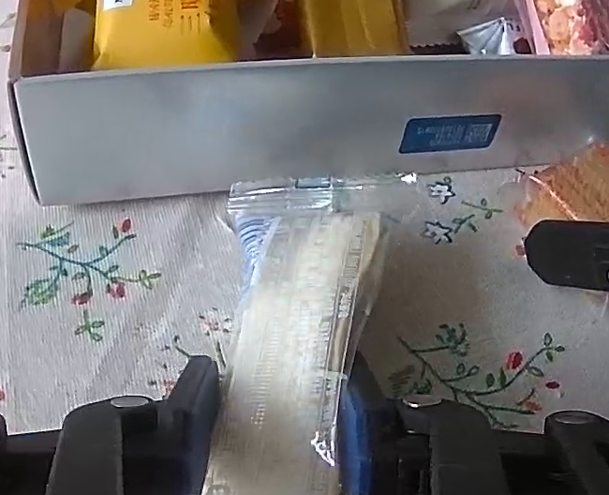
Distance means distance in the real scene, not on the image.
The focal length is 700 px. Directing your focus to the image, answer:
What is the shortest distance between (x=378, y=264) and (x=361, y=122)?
54 millimetres

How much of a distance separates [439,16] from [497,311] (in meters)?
0.112

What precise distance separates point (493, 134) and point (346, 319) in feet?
0.320

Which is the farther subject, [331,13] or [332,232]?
[331,13]

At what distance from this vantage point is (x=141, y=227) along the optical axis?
0.199 metres

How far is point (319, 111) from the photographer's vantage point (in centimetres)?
18.8

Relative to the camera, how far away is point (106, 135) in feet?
0.590

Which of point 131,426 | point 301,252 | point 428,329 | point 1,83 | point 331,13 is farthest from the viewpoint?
point 1,83

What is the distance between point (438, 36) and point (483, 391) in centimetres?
13.3

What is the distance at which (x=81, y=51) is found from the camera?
23.8cm

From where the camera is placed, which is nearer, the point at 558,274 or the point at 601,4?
the point at 558,274

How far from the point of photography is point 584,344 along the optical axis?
18.2 cm

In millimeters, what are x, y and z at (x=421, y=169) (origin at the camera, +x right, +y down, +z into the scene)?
(36, -24, 216)

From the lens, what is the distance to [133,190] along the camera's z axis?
0.199 metres

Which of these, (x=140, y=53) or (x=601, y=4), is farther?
(x=601, y=4)

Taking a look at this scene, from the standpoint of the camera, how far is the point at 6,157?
0.212 m

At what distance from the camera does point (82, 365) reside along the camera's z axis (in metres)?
0.169

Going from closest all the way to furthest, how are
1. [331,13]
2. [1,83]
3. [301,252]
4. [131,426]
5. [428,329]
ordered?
[131,426] < [301,252] < [428,329] < [331,13] < [1,83]

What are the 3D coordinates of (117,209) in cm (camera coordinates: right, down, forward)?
(-5.5, -1.1, 20.2)

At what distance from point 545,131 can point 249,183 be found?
0.096m

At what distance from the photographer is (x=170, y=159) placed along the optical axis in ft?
0.630

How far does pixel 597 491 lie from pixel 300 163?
0.470ft

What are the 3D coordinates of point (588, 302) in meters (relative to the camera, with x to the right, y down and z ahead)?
(0.083, 0.017, 0.192)
